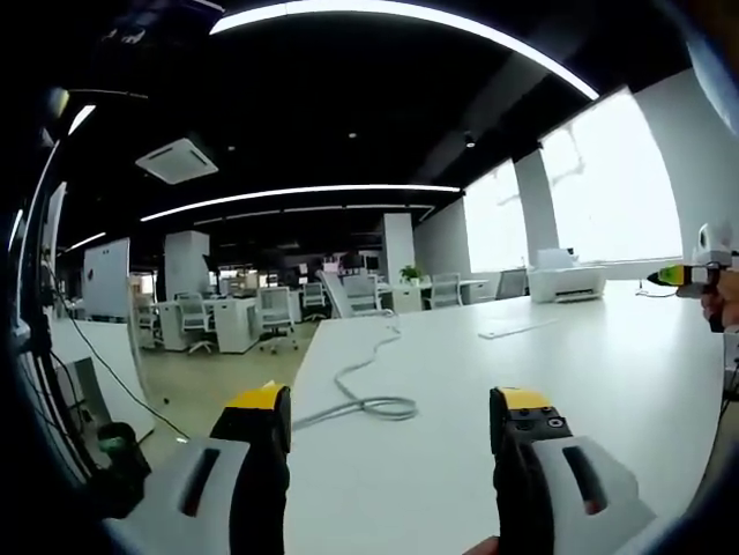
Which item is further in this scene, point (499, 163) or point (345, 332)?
point (499, 163)

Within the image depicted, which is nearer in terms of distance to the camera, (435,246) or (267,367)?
(267,367)

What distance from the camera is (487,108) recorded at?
2125 mm

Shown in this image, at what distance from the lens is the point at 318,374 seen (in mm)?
425

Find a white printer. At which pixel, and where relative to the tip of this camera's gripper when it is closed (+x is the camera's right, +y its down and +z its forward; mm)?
[566,281], offset (858, -30, 797)

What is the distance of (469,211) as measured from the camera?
458.9cm

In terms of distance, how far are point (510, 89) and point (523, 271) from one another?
2166 millimetres

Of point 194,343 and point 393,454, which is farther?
point 194,343

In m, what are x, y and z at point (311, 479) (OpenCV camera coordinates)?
(-0.066, 0.178, 0.151)

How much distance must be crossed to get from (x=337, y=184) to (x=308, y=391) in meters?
4.093

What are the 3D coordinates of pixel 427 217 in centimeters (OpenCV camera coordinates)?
(111.5, -158.2, 630.2)

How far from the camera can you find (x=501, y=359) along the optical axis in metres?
0.417

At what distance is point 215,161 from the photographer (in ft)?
7.443

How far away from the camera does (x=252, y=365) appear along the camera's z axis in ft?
7.907

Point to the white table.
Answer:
(624, 382)

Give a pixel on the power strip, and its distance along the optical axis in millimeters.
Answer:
(520, 331), 588 millimeters

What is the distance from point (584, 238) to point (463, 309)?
226.7cm

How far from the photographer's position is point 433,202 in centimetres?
563.2

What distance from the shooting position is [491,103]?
6.643 feet

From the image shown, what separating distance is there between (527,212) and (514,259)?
2.697ft
